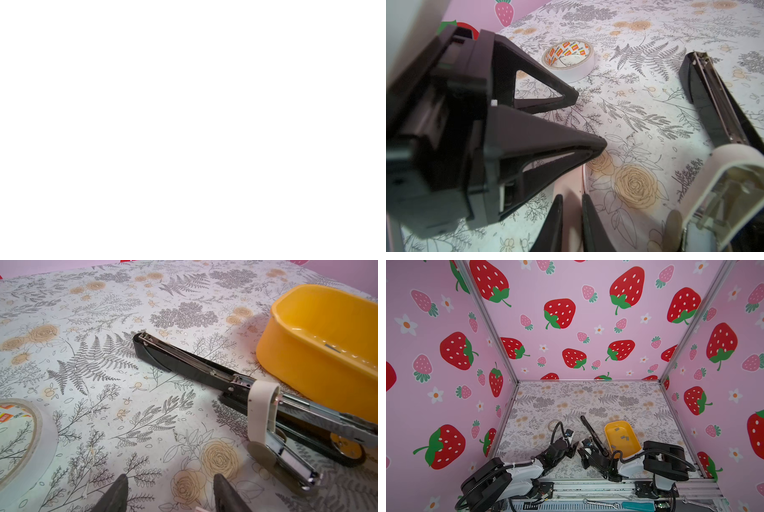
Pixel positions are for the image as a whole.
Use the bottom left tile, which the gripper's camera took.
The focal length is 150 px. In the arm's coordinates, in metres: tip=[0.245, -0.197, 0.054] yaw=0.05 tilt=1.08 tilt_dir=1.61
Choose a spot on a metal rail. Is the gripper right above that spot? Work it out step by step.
Metal rail: at (186, 357)
Where the gripper would land: (169, 490)
Error right in the image ≈ 0.021 m
Error up in the image ≈ 0.133 m
Image right, in the arm's axes = (cos(yaw), sin(yaw)) = (cos(0.05), sin(0.05)) = (0.999, 0.050)
Image up, in the arm's axes = (-sin(yaw), cos(yaw)) = (-0.050, 0.999)
Move = error right × image right + error up × image up = 0.021 × (0.999, 0.050) + 0.133 × (-0.050, 0.999) = (0.014, 0.134) m
Goal = tip + move = (0.245, -0.197) + (0.014, 0.134) = (0.259, -0.063) m
Length of the move = √(0.014² + 0.134²) = 0.135 m
Lined up (within 0.02 m)? 0.135 ≥ 0.02, so no
